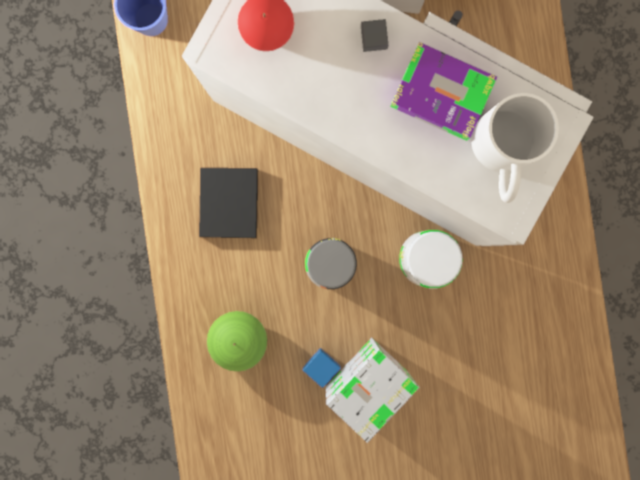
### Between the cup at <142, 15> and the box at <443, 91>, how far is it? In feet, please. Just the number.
1.6

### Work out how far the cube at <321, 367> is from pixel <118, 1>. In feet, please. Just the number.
1.8

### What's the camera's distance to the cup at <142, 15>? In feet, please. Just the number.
4.4

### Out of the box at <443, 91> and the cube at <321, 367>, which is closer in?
box

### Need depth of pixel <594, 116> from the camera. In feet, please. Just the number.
6.7

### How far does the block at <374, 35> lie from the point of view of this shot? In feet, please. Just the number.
3.5

